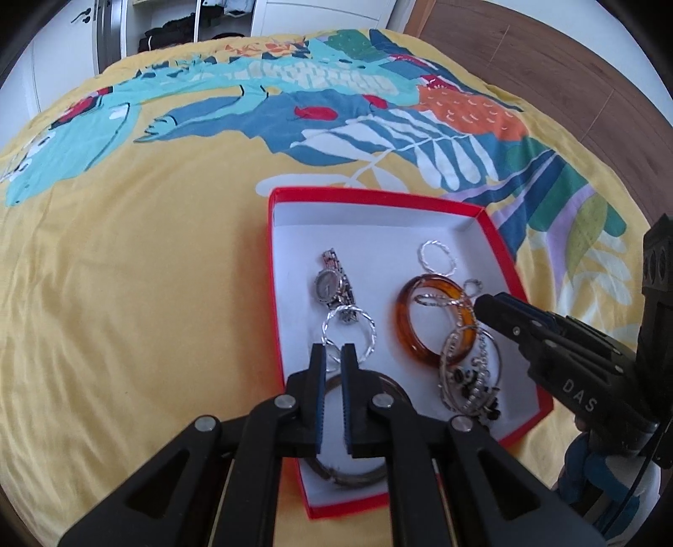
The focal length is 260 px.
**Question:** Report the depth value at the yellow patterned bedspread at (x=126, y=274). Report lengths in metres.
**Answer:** about 0.149 metres

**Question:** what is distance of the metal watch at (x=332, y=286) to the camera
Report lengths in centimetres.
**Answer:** about 17.8 centimetres

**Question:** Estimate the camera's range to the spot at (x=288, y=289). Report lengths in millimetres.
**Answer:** about 176 millimetres

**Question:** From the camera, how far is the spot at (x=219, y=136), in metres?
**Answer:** about 0.236 metres

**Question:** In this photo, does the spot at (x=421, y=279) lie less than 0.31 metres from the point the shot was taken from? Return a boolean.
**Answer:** true

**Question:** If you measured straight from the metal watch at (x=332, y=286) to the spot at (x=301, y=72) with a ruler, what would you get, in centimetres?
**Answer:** about 48.8 centimetres

